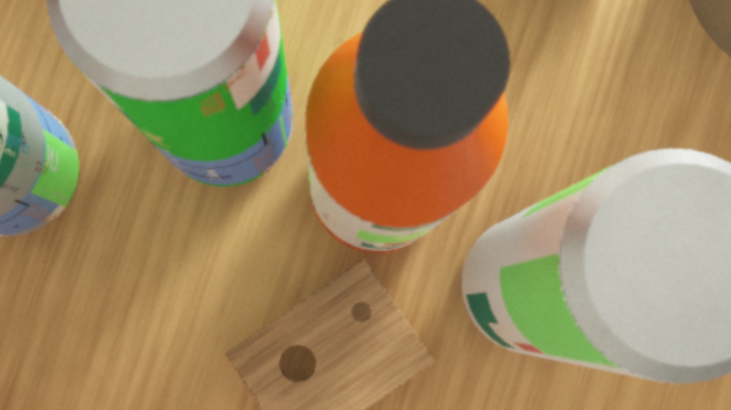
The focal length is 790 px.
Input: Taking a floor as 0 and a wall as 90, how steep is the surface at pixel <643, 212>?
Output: Roughly 0 degrees.
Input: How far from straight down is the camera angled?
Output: Roughly 8 degrees.
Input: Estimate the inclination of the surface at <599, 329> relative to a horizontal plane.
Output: Roughly 44 degrees.
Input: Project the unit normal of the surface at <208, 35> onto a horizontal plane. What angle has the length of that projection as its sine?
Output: Roughly 0 degrees.
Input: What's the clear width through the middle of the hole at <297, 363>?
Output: Roughly 1.4 centimeters.
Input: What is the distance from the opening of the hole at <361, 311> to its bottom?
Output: Roughly 0.3 centimeters.
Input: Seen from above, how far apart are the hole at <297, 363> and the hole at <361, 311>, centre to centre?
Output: Roughly 3.0 centimeters.
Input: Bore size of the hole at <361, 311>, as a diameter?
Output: Roughly 0.7 centimeters.
